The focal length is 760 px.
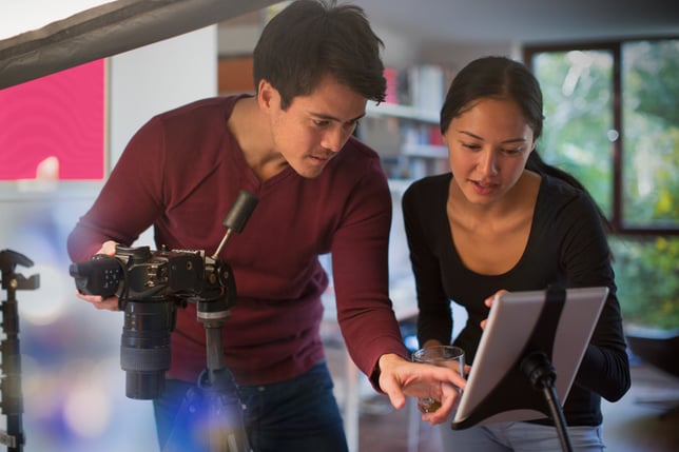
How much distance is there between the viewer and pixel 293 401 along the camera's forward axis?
1.50 m

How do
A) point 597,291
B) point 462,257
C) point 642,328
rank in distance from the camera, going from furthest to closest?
point 642,328 > point 462,257 > point 597,291

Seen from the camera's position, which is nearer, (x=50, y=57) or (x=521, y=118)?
(x=50, y=57)

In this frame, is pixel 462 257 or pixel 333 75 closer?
pixel 333 75

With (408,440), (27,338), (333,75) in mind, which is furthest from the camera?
(408,440)

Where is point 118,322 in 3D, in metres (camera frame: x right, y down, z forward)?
(-0.65, 0.29, 2.24)

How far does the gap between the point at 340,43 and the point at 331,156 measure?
7.2 inches

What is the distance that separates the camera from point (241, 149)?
4.70 feet

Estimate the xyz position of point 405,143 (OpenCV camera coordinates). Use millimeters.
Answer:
(458, -572, 5305)

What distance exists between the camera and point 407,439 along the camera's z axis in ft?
12.7

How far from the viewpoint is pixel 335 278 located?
56.2 inches

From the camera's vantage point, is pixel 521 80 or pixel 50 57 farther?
pixel 521 80

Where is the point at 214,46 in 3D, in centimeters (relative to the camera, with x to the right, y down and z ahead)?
(-42, -60, 255)

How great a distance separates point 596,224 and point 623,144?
5.59 m

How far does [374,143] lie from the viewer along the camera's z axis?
194 inches

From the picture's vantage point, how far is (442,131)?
1454 mm

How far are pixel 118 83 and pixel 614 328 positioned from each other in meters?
1.55

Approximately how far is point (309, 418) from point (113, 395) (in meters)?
0.94

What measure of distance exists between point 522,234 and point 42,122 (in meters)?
1.26

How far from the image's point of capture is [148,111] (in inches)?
91.0

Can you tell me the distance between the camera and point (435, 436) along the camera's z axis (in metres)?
3.93

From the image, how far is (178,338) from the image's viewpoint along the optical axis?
4.87ft

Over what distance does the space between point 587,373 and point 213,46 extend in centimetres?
179
